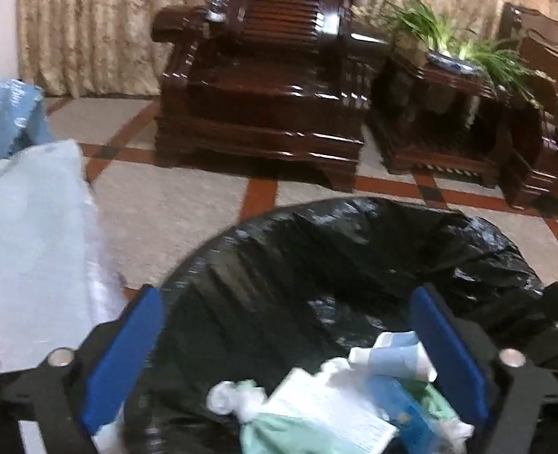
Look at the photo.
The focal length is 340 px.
What's the distance to the spot at pixel (244, 304) from the camera position, in cm? Round it. -> Its depth is about 28 cm.
Looking at this photo, is the spot at pixel (181, 128) farther from the camera than the spot at pixel (340, 300)? Answer yes or no. -> yes
The spot at pixel (181, 128) and the spot at pixel (115, 364): distance, in cm? Round it. -> My estimate is 125 cm.
From where this photo was taken, how far away is the spot at pixel (139, 154), in cm? Round it. -> Estimated at 139 cm.
Tell me the distance from the camera to the spot at pixel (319, 325). Give it in cm. Round it. -> Roughly 35 cm.
Work out how far the spot at pixel (115, 364) is from the camera's viewpoint. Give it in cm. Round it. -> Depth: 8 cm.
